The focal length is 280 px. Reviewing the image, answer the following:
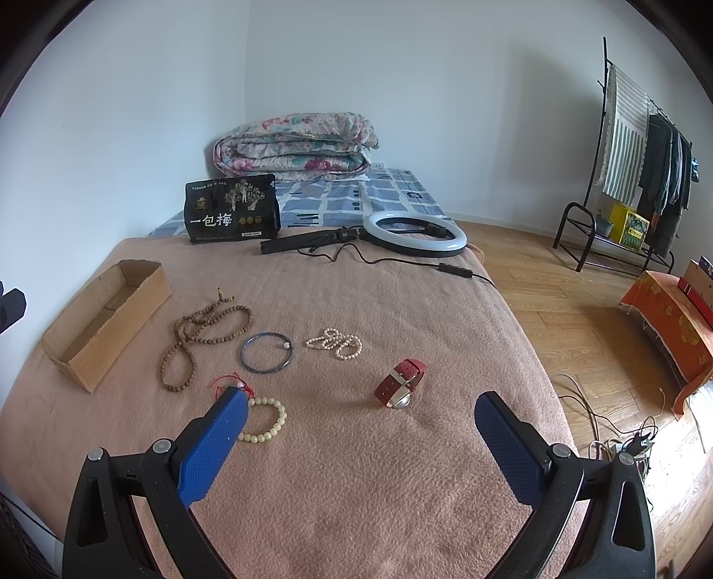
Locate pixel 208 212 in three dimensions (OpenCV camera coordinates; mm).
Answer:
(-354, -228, 548)

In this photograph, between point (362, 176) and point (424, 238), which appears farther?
point (362, 176)

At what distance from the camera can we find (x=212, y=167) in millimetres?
1069

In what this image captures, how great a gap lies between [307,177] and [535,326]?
3.765 ft

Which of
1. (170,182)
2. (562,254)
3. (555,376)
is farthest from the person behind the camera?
(562,254)

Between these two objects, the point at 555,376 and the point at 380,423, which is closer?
the point at 380,423

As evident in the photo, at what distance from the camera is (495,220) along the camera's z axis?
66.70 inches

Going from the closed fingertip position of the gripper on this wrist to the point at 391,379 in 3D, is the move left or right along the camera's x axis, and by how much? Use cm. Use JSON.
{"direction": "right", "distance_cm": 3.1}

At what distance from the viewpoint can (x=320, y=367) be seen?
32.3 cm

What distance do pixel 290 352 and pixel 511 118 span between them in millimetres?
1887

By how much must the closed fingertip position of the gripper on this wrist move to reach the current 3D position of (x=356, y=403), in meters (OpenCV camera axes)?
(-0.003, 0.067, 0.158)

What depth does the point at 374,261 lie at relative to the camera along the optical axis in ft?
1.750

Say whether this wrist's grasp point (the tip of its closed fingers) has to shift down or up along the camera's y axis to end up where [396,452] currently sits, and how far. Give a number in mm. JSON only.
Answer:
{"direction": "down", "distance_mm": 104}

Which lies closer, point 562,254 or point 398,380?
point 398,380

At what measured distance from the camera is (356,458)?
0.236m

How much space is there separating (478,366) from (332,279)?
28.1cm

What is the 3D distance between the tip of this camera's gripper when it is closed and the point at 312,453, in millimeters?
157

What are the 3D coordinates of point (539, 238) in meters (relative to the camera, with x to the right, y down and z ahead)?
(1.339, -0.523, 1.660)

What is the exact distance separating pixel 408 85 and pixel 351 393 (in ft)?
5.493

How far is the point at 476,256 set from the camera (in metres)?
0.628

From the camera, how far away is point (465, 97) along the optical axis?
1.192m

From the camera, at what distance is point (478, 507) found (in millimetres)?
191

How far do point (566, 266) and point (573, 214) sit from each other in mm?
483

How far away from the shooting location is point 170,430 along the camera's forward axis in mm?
233

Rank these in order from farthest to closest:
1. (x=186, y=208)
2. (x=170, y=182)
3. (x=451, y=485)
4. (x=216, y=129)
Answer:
(x=216, y=129) > (x=170, y=182) > (x=186, y=208) > (x=451, y=485)

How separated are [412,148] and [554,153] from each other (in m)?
1.057

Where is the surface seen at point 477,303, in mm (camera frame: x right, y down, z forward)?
(203, -11, 439)
